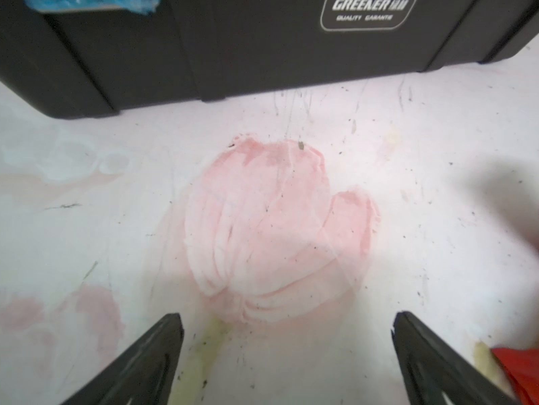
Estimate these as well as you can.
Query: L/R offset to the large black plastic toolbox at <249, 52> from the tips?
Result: Left: 2.3 centimeters.
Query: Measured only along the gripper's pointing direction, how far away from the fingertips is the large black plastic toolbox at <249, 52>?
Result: About 9.4 centimeters.
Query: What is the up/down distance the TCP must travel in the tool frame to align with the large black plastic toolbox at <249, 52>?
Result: Up: 9.9 centimeters.
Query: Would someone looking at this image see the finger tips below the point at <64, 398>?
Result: No.
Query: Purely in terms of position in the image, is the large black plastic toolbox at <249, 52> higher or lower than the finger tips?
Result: Higher.
